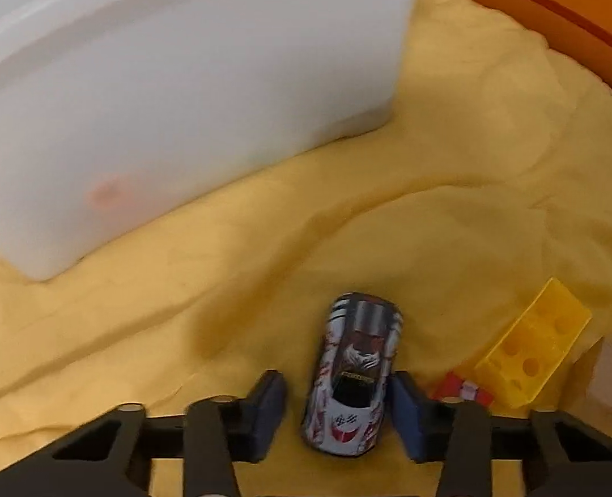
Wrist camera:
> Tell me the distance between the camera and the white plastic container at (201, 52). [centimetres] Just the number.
15.0
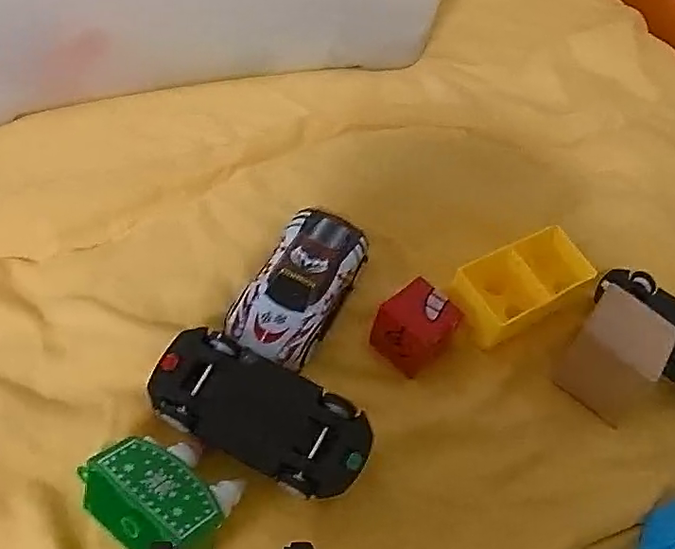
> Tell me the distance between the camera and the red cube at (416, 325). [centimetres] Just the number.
21.8
